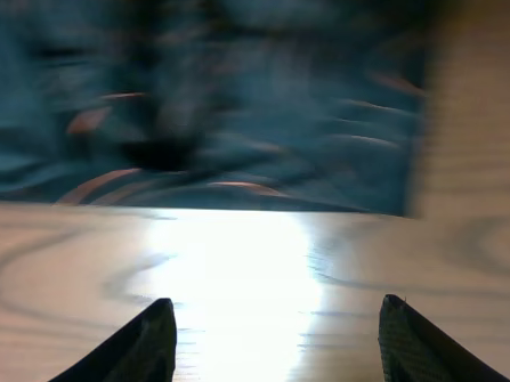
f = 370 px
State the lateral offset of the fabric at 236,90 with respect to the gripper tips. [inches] 0.9 inches to the left
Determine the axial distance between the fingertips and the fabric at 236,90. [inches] about 5.6 inches
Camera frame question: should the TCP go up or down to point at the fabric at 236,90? up
